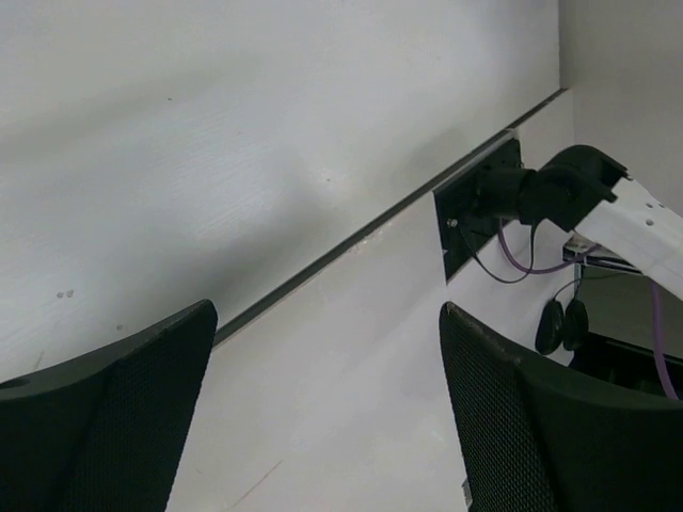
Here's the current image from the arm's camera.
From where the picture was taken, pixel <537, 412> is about 7 centimeters away.
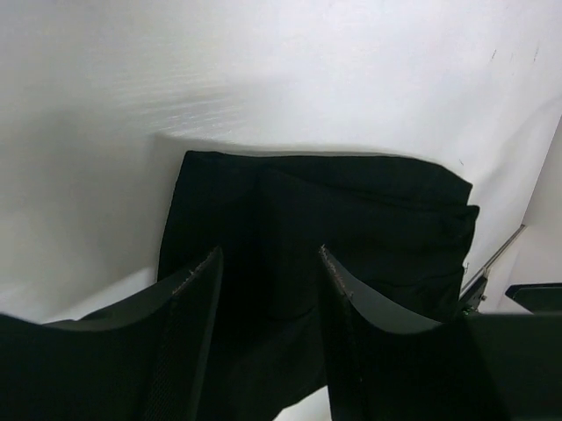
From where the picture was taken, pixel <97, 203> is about 12 centimeters away.
